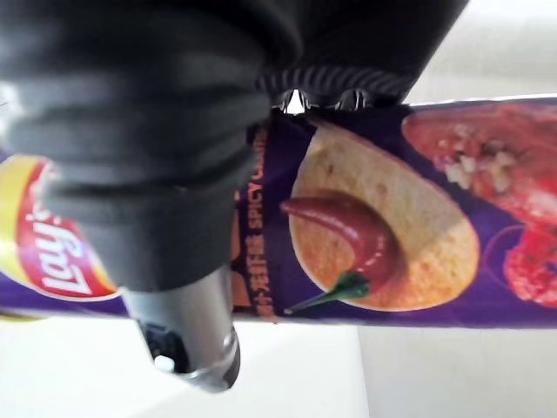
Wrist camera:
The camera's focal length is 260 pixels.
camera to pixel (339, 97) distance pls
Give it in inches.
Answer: Roughly 3.3 inches.
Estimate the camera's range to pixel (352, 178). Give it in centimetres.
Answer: Depth: 7.5 centimetres.
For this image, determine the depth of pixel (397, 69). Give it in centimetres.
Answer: 7.1 centimetres.
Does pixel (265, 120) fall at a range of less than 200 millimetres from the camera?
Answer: Yes
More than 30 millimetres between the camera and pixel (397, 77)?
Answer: Yes
